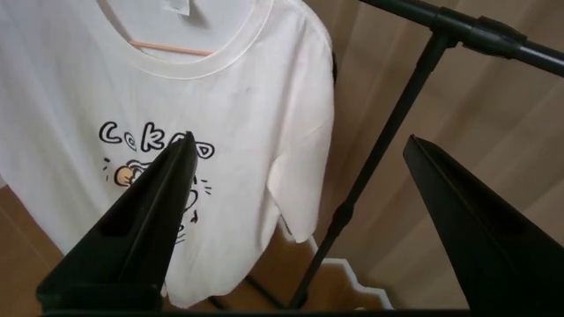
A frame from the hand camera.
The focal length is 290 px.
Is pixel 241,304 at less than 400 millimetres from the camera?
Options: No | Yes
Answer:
No
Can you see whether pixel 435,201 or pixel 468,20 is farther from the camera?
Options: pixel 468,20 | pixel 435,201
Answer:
pixel 468,20
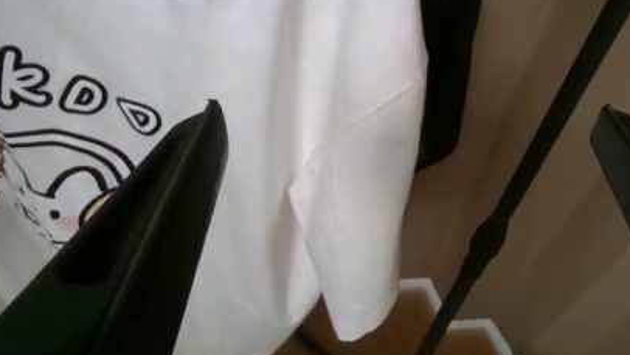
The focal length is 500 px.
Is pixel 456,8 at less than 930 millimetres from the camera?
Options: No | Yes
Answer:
Yes
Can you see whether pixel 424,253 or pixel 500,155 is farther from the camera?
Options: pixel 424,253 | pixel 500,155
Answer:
pixel 424,253
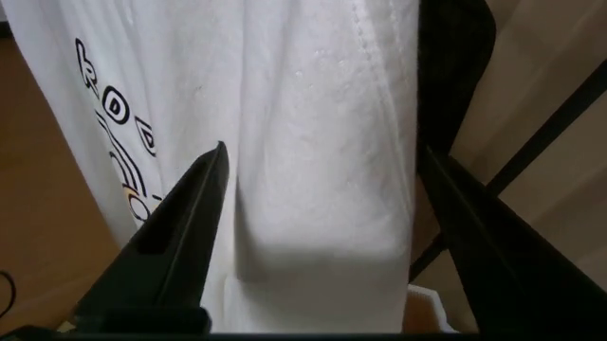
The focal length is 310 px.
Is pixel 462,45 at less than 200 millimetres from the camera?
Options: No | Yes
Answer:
No
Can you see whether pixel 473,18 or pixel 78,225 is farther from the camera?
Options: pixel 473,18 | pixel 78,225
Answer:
pixel 78,225
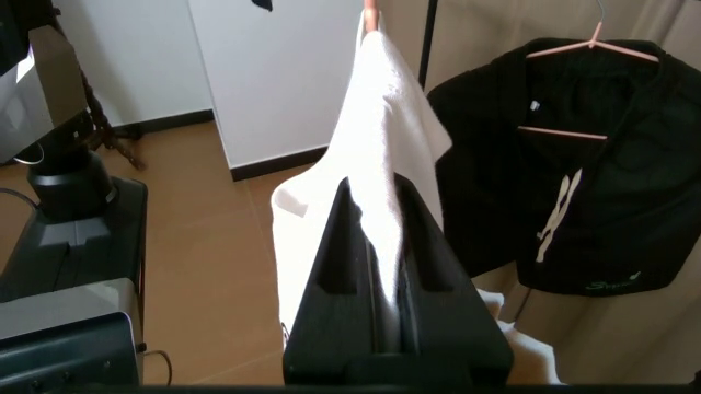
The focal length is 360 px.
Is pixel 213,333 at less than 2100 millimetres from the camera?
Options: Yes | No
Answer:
Yes
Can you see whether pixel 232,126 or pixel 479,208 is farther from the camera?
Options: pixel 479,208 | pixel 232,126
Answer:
pixel 232,126
